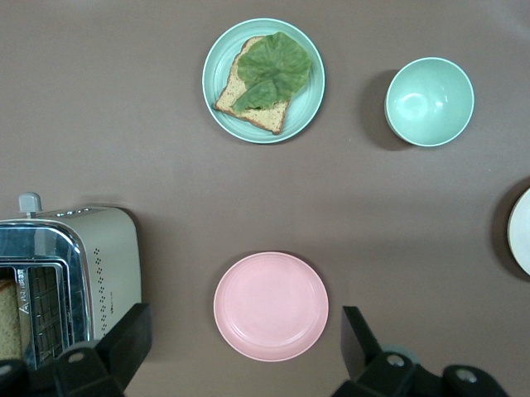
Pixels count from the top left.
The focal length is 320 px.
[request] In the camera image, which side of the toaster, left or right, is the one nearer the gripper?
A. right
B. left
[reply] A. right
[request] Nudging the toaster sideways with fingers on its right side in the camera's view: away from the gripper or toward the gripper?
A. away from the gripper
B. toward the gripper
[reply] A. away from the gripper
